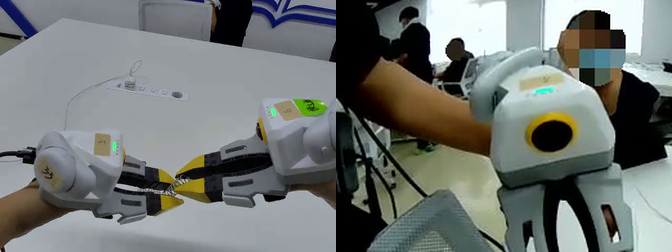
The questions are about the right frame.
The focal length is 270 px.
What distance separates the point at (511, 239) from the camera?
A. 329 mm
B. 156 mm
B
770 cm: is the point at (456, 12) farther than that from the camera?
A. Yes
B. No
B
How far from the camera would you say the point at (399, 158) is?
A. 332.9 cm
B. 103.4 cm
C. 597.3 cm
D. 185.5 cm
A
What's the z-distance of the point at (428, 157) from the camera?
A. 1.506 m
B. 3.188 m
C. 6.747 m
B
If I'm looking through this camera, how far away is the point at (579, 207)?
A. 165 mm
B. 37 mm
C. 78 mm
A
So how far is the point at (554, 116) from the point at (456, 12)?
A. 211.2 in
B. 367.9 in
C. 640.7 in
A
